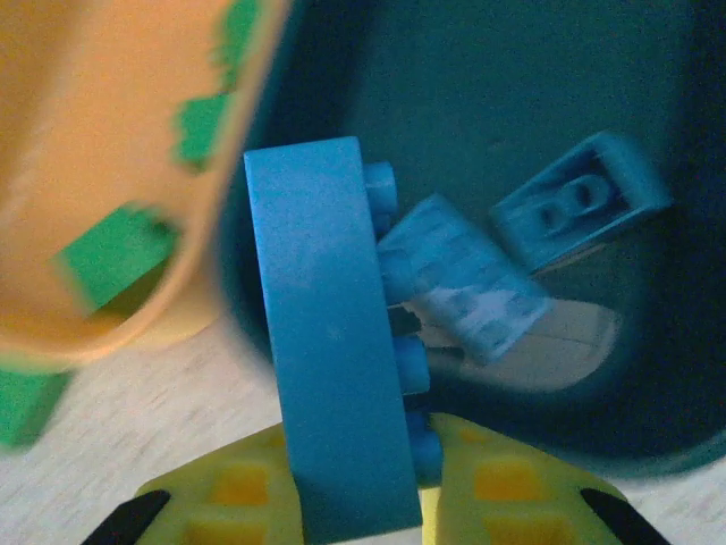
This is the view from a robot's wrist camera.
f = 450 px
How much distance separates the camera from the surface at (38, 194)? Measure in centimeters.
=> 22.6 centimetres.
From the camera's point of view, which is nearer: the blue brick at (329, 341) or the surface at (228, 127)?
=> The blue brick at (329, 341).
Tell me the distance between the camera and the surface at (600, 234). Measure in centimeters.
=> 16.2 centimetres.
